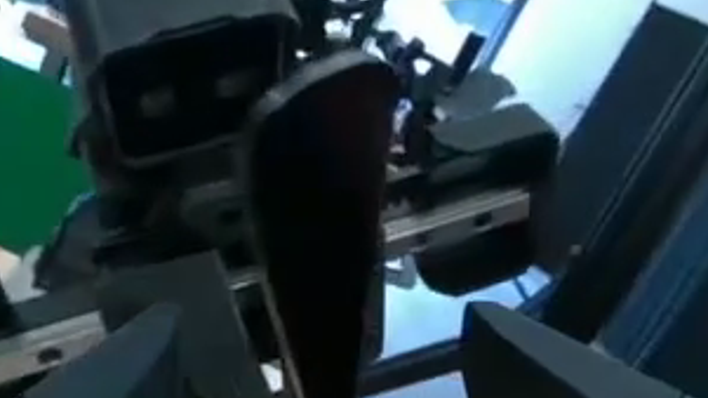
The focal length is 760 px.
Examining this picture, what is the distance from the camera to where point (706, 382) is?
10.068 feet

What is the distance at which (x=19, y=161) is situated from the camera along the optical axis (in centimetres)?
177.5

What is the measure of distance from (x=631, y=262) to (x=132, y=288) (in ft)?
1.61

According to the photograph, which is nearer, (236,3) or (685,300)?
(236,3)

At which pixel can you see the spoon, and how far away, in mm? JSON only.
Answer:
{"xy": [318, 257], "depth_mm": 126}

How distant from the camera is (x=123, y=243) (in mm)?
181

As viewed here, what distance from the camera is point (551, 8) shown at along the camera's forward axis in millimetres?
4564

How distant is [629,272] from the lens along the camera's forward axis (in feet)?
1.93

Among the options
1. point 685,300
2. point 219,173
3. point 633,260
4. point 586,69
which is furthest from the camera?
point 586,69

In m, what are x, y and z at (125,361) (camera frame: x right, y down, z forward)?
(-0.025, 0.018, 0.082)

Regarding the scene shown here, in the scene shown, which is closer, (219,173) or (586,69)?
(219,173)

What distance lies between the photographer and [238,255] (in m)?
0.19

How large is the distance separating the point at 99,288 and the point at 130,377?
3.55 inches

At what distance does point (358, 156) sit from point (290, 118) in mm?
13

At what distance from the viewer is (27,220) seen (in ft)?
5.86

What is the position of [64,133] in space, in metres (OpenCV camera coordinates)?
(-0.701, -0.159, 1.766)

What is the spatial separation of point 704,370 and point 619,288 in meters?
2.82

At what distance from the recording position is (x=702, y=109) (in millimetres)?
557
